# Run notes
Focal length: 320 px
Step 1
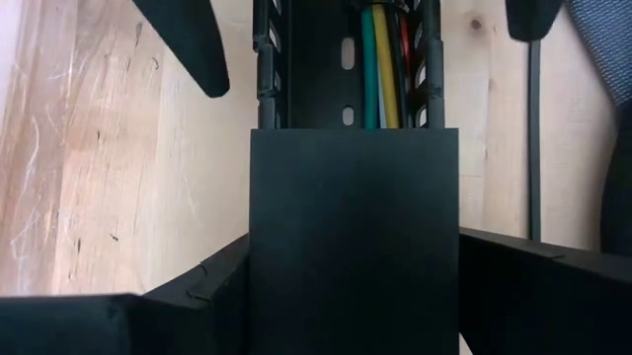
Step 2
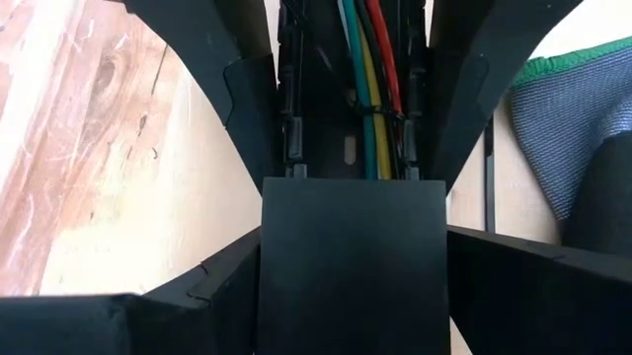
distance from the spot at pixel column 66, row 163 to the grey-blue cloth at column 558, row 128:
8.6 inches.
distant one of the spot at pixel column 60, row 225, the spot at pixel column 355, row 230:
The spot at pixel column 60, row 225.
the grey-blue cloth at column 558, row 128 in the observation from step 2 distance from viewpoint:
5.2 inches.
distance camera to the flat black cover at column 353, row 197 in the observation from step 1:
2.7 inches.
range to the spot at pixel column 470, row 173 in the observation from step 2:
5.3 inches.
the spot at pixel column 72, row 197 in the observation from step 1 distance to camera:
5.2 inches.
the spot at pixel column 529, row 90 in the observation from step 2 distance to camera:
5.1 inches.
